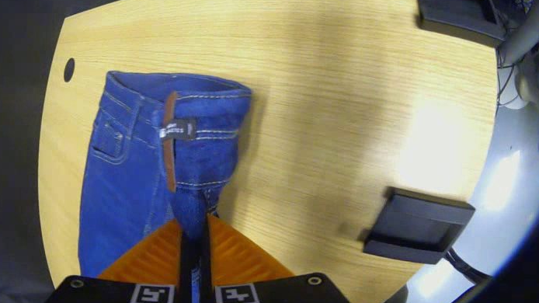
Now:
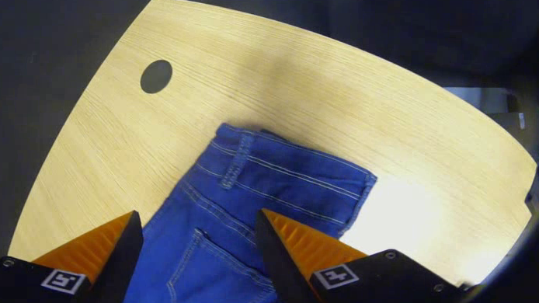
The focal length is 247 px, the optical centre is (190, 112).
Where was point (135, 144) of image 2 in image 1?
[70, 118]
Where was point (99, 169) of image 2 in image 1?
[61, 145]
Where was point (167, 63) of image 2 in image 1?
[72, 59]
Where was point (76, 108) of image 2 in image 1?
[45, 113]
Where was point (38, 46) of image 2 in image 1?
[0, 80]
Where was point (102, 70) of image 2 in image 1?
[51, 81]
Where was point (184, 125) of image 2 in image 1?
[85, 93]
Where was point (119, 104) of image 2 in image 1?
[60, 98]
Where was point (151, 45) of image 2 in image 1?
[67, 53]
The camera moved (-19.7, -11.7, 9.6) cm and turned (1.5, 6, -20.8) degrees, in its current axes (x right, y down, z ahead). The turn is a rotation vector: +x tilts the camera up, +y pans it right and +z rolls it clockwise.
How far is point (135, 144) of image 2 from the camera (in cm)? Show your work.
Match in image 1: (70, 118)
Lens distortion: too large to triangulate
Depth by eye ≈ 32.6 cm
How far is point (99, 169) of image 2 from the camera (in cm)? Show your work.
Match in image 1: (61, 145)
Lens distortion: too large to triangulate
Depth by eye ≈ 34.4 cm
